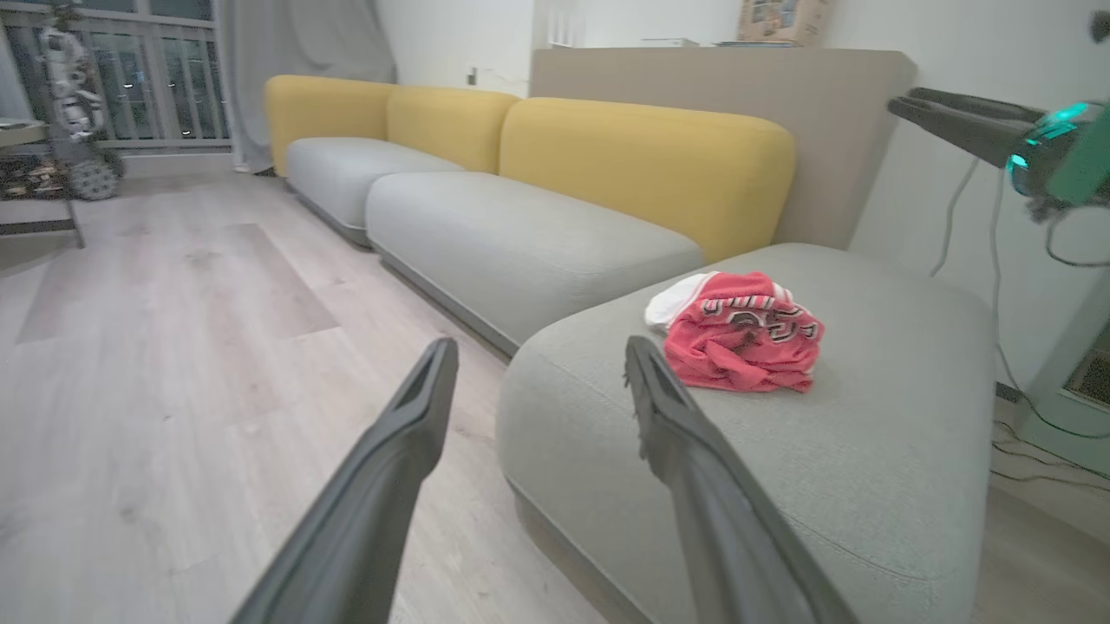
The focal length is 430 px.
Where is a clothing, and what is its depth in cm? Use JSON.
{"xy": [741, 347], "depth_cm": 50.6}
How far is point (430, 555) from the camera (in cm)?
65.9
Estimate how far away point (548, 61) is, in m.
2.029
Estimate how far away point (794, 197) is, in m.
1.325
